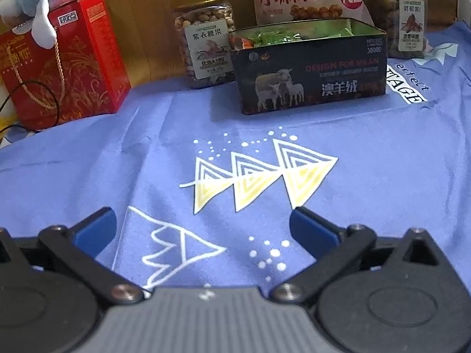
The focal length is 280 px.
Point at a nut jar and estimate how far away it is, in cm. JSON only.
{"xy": [202, 15], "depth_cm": 38.0}
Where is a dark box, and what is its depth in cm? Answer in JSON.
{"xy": [333, 65], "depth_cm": 29.3}
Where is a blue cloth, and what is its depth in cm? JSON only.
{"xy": [395, 162], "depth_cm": 21.4}
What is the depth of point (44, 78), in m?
0.392
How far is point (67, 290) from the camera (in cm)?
5.5
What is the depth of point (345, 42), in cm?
27.7
